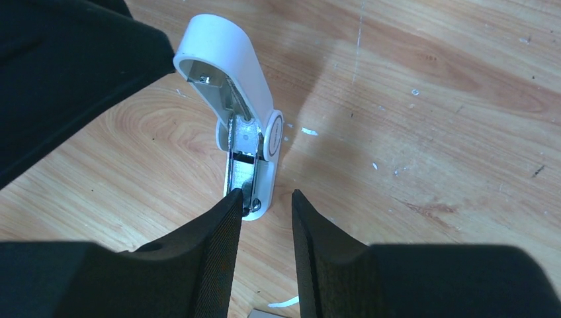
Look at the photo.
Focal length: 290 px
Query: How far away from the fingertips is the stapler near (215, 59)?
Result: approx. 8.2 cm
